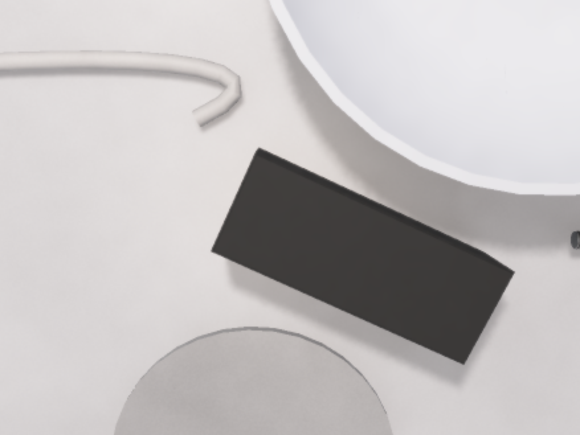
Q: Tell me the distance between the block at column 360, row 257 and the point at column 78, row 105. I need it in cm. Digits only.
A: 10.1
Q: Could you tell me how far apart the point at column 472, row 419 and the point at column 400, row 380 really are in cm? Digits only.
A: 2.9
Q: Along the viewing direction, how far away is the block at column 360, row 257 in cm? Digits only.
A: 18.6
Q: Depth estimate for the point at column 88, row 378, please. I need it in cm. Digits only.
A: 22.2
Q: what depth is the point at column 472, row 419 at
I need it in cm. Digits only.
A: 22.6
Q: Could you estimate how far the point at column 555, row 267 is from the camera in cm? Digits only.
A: 21.9
